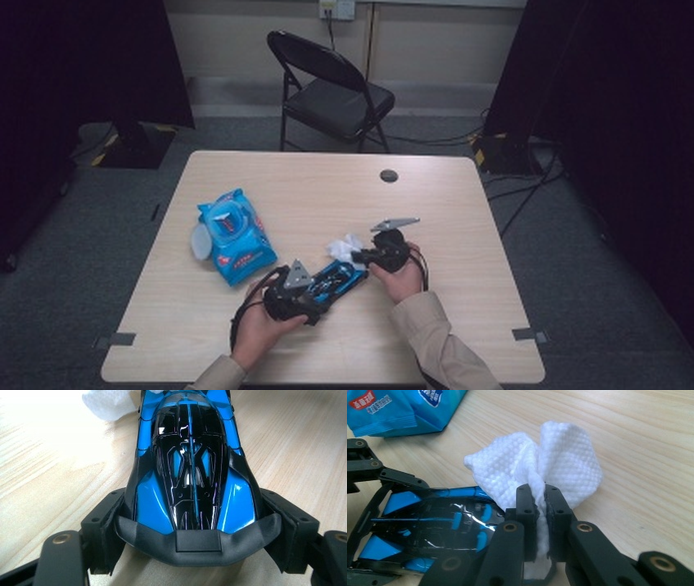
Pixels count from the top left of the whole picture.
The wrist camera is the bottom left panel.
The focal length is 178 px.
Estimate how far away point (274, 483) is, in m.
0.119
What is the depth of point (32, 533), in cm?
10.1
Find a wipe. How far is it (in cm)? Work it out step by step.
Pixel: (109, 405)
Opposite edges: (85, 405), (134, 405)
Size in the image = 134 - 85 = 49 px
Actual size ≈ 3.8 cm
Depth = focal length · actual size / size in the image = 178 · 3.8 / 49 = 13.8 cm
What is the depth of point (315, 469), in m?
0.125
